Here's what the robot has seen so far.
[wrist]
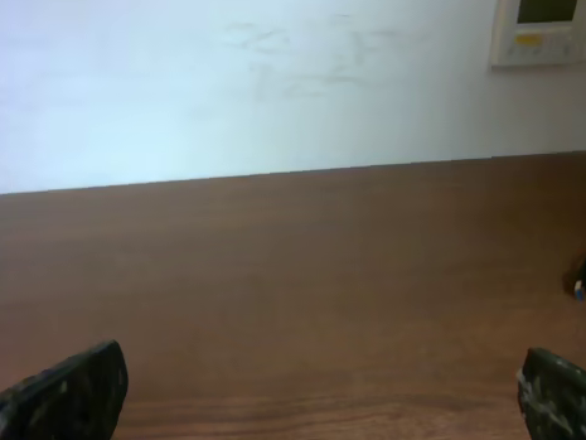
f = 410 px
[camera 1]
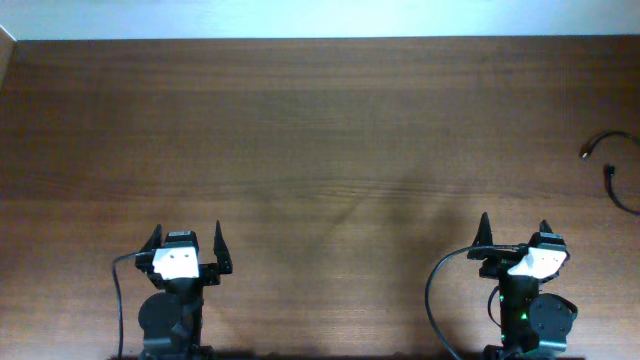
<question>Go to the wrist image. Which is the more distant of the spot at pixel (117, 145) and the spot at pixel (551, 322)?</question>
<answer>the spot at pixel (117, 145)</answer>
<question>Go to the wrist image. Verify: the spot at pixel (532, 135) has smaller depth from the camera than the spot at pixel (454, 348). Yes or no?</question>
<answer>no</answer>
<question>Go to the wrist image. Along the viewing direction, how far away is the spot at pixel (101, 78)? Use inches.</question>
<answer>~22.0 in</answer>
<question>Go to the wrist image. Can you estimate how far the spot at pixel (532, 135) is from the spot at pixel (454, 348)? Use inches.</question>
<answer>~19.0 in</answer>
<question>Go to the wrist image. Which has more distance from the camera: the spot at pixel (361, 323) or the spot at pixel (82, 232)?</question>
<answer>the spot at pixel (82, 232)</answer>
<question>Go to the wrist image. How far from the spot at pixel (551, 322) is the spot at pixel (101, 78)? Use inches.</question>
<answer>~23.3 in</answer>
